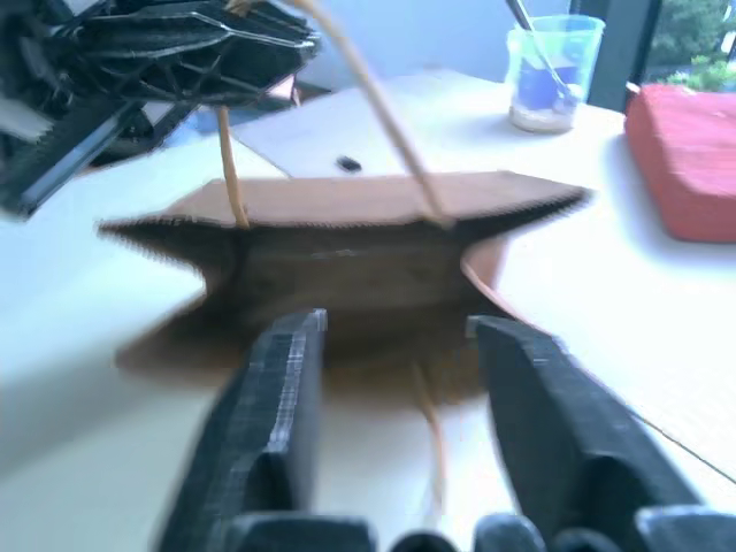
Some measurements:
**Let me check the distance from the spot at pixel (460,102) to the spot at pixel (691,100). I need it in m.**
0.258

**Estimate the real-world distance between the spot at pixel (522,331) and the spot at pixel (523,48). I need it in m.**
0.469

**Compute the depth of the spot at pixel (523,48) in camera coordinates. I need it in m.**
0.460

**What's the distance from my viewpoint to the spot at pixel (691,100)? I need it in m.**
0.448

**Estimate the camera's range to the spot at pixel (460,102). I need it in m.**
0.603

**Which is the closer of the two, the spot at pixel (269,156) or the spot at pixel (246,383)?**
spot at pixel (246,383)

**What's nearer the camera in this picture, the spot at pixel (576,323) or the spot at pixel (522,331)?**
spot at pixel (522,331)

